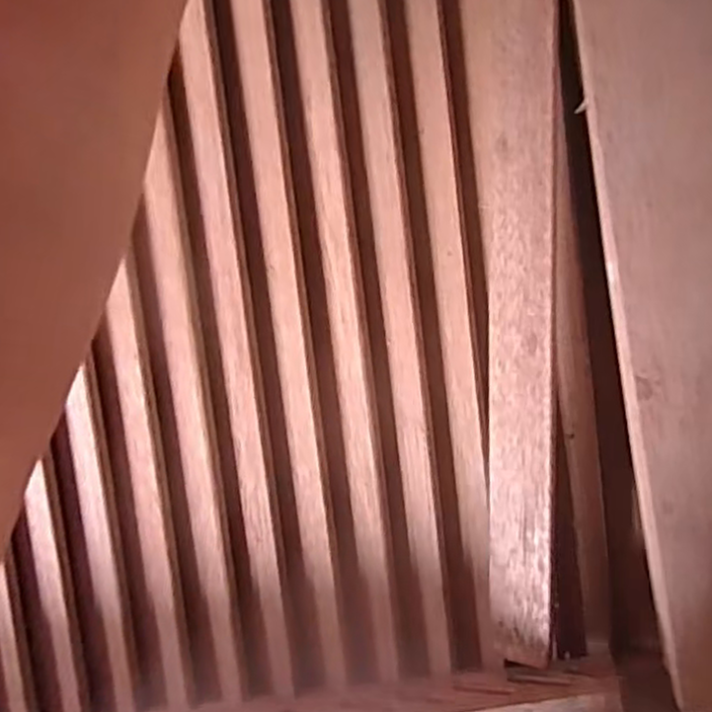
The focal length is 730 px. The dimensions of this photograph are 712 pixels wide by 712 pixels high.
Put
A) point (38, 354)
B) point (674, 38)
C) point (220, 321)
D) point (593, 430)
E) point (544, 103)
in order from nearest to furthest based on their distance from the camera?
point (38, 354)
point (674, 38)
point (544, 103)
point (593, 430)
point (220, 321)

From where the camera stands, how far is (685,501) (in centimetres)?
26.6

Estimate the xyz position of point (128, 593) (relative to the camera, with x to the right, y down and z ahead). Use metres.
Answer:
(-0.104, 0.116, 0.379)

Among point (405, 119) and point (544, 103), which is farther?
point (405, 119)

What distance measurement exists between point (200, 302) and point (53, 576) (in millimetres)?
150

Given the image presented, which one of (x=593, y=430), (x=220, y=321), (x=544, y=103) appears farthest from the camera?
(x=220, y=321)

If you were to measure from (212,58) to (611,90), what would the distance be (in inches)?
7.10

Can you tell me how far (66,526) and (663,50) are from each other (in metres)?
0.340

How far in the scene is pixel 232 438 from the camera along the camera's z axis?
365mm

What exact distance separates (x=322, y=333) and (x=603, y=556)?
171 mm

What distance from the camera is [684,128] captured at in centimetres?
26.4

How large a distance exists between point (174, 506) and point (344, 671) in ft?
0.373

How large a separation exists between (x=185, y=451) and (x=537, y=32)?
0.245 meters

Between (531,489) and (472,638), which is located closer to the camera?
(531,489)

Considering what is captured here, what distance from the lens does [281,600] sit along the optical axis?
36.0 centimetres

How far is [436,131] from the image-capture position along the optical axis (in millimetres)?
335

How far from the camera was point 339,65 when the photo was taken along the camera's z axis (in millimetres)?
346

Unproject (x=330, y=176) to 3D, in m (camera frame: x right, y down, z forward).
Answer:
(-0.008, -0.081, 0.345)

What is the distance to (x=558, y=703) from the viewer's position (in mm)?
288

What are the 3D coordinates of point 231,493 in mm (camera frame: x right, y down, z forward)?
(-55, 67, 366)

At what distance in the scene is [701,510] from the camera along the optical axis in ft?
0.867

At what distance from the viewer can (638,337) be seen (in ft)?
0.888

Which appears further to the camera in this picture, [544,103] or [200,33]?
[200,33]
